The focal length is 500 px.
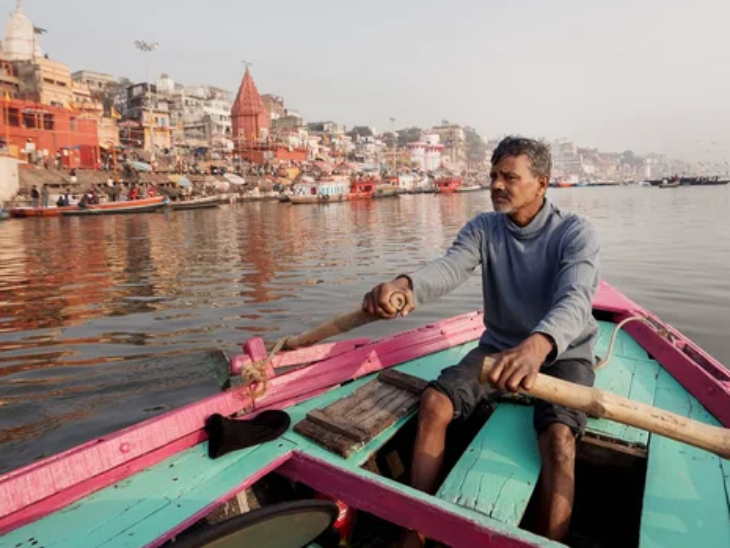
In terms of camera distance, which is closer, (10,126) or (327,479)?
(327,479)

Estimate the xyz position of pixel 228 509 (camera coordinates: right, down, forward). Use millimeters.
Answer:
(-757, 1308, 2801)

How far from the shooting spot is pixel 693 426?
203 cm

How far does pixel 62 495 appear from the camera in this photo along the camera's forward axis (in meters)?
2.42

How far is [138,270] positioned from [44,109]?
39984 mm

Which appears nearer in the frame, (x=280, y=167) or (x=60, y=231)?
(x=60, y=231)

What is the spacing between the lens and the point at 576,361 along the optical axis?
10.5ft

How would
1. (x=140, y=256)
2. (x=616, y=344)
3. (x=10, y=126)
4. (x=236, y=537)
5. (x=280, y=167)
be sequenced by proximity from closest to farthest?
(x=236, y=537) → (x=616, y=344) → (x=140, y=256) → (x=10, y=126) → (x=280, y=167)

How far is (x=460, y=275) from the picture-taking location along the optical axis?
3.42 m

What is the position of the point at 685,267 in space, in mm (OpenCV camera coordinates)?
(9016, -174, 13940)

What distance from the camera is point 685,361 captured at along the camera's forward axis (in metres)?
4.17

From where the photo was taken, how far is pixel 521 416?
11.2ft

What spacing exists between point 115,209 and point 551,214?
3896 centimetres

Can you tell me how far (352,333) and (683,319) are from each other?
6.12 meters

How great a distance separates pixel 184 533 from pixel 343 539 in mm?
958

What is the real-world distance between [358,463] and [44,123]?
54.3 m

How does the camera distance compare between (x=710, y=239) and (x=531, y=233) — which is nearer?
(x=531, y=233)

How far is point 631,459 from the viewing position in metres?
2.96

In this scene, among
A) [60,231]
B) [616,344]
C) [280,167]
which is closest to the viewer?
[616,344]

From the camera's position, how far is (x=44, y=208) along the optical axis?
113 feet

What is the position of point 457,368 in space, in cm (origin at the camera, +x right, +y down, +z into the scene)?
(63, 64, 338)

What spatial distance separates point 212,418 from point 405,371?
1.87 meters

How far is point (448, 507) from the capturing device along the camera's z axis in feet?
7.13
